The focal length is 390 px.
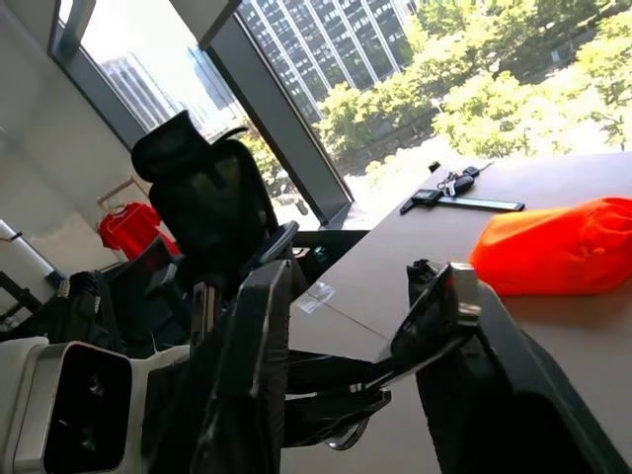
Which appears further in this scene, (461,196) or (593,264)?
(461,196)

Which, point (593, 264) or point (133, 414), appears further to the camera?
point (593, 264)

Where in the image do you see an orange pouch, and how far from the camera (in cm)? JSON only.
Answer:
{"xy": [564, 247], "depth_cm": 37.1}

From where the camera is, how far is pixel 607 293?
0.365 m

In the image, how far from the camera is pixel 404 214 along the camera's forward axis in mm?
737

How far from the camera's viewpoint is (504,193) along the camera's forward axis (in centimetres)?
60.4

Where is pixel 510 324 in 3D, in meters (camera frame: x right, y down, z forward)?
(0.034, 0.015, 0.068)

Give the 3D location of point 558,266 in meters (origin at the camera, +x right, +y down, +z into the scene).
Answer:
(0.235, 0.024, 0.374)

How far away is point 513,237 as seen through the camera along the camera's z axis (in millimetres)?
415

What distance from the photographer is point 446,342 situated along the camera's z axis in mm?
70

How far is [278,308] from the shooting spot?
0.080 metres

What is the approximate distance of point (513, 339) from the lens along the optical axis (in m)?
0.065

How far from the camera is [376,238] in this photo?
28.70 inches

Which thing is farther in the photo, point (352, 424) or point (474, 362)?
point (352, 424)

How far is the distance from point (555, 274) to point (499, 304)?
0.365 metres

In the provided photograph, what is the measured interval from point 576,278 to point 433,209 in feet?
1.125

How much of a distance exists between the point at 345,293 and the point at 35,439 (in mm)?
536

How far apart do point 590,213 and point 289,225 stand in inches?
31.34
